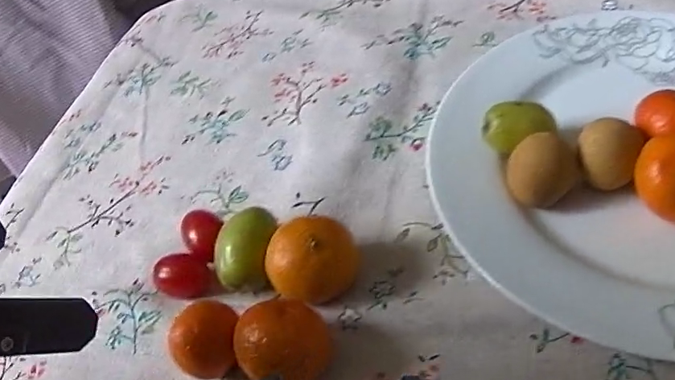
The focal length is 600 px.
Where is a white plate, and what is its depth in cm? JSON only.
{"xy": [594, 265], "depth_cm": 19.9}
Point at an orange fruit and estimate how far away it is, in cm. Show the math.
Location: (282, 338)
Edge pixels: (234, 343), (331, 343)
Size in pixels = 331 - 234 = 97 px
True size ~ 3.3 cm
Distance = focal length * true size / size in pixels = 600 * 3.3 / 97 = 20.4 cm
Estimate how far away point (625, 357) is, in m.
0.180
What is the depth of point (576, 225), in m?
0.213
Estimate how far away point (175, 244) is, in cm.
28.1
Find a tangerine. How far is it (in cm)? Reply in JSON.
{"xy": [662, 113], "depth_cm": 20.5}
